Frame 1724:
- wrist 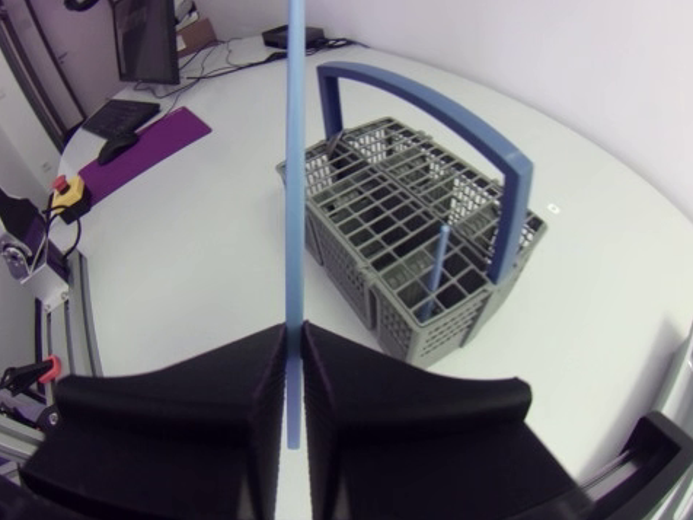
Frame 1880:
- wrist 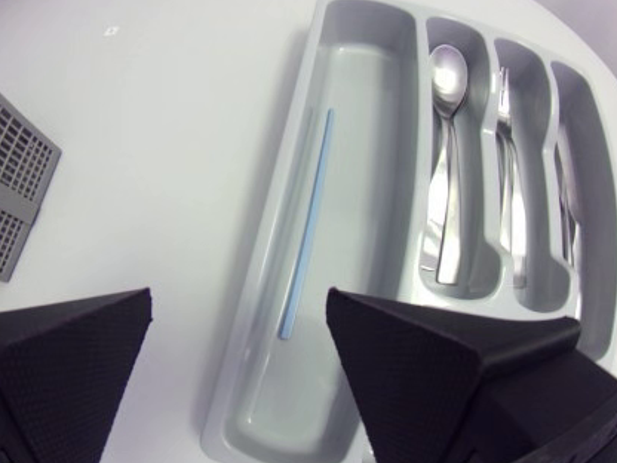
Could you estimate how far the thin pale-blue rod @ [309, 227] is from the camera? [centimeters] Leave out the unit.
23.1
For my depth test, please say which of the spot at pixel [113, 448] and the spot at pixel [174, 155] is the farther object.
spot at pixel [174, 155]
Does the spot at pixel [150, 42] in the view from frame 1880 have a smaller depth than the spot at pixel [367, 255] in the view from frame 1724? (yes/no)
no
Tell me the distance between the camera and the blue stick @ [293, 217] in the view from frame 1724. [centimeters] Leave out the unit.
10.0
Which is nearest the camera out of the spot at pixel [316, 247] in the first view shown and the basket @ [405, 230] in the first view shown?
basket @ [405, 230] in the first view shown
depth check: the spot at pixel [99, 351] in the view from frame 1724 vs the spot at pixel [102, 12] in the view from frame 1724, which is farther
spot at pixel [102, 12] in the view from frame 1724
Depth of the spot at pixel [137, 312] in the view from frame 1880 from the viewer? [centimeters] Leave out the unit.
8.9
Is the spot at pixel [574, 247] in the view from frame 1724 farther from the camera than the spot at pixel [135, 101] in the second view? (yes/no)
yes
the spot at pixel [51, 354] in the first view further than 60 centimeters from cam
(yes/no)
no
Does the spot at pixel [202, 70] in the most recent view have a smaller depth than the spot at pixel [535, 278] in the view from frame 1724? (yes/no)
yes
